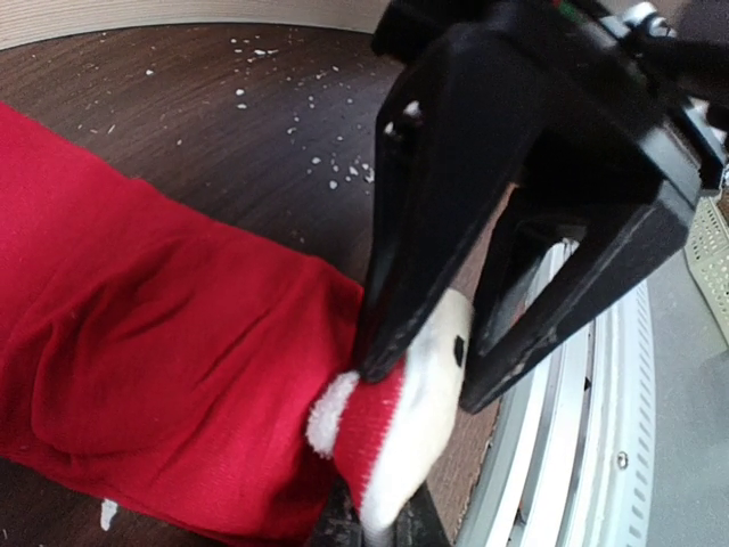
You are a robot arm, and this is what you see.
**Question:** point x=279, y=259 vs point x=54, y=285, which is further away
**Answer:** Point x=279, y=259.

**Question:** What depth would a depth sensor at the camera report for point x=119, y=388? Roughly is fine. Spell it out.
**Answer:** Three inches.

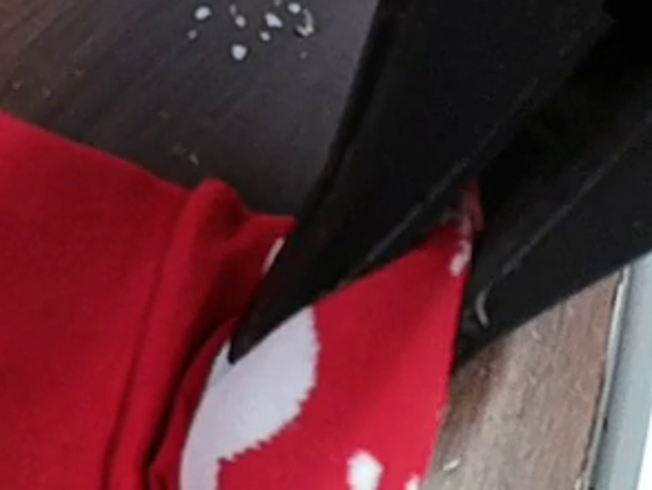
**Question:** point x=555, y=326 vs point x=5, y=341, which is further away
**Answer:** Point x=555, y=326.

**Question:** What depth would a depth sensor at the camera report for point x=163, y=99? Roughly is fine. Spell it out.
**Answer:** Six inches.

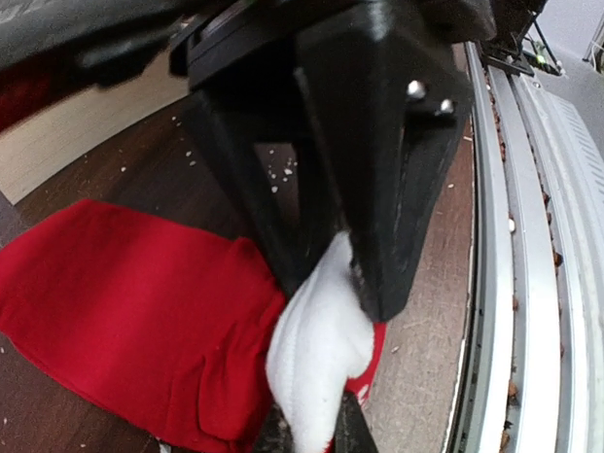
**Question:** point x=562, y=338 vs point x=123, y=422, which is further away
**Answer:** Point x=562, y=338.

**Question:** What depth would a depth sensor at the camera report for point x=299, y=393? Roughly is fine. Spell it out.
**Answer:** Three inches.

